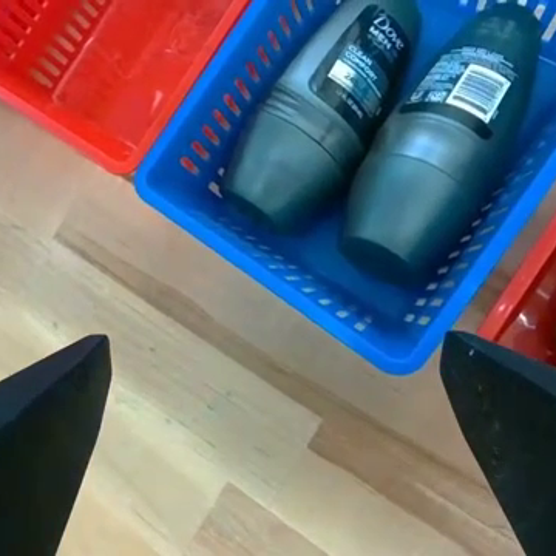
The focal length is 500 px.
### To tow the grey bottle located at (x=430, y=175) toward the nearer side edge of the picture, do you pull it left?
no

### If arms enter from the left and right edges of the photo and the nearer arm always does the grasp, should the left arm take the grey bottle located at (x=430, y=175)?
no

